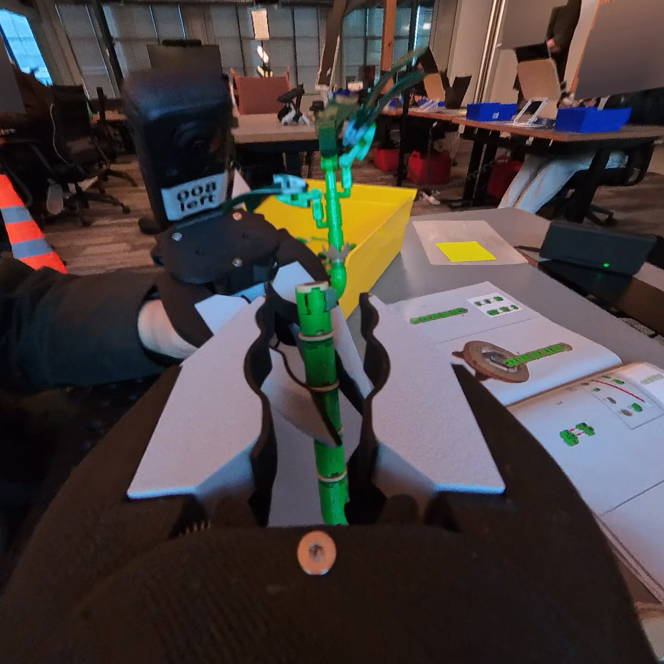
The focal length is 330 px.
Input: Checking: how far is point x=2, y=309 from my camera right now? A rough figure will do. Don't use digits.
Output: twenty-nine centimetres
Input: Report the depth value at point x=659, y=255. A rough figure will do. Don't use digits.
Output: one hundred ninety-four centimetres
Input: Could you estimate how far point x=250, y=145 is from the camera? A rough figure will do. Don't use digits.
Output: one hundred fifty-four centimetres
Input: Depth check: which is nearer the camera, point x=143, y=214 or point x=194, y=250?
Output: point x=194, y=250
Input: What depth would a depth sensor at the camera report for point x=30, y=278? A rough figure will do. Don't use digits.
Output: thirty-one centimetres
